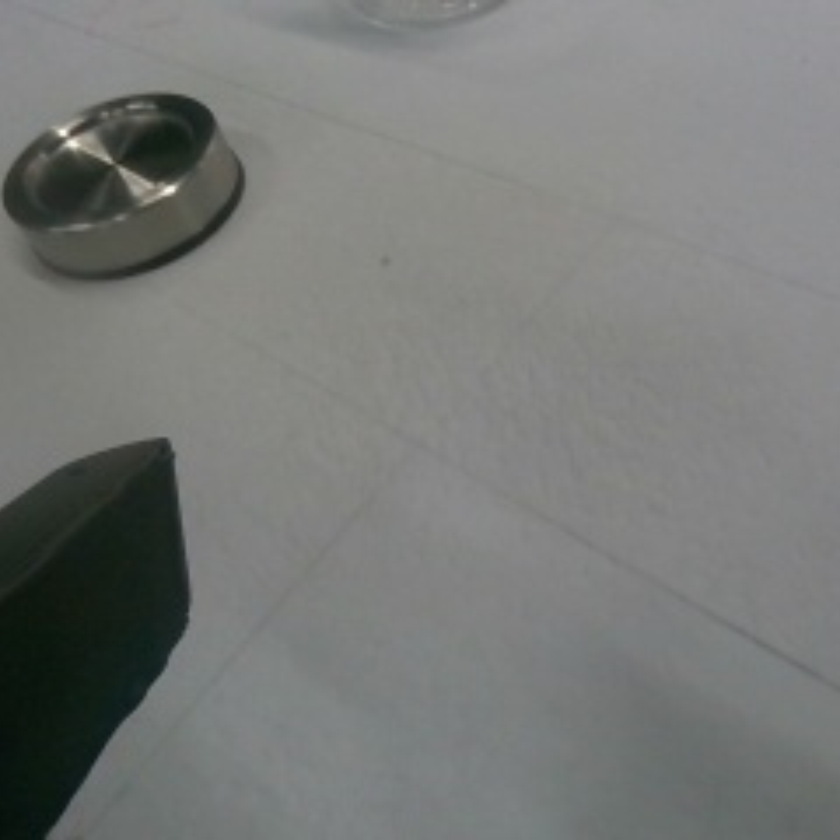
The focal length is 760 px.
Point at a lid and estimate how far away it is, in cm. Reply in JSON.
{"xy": [124, 180], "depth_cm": 23.8}
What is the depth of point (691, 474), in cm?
17.1
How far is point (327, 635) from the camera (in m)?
0.162
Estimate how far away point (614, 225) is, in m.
0.221
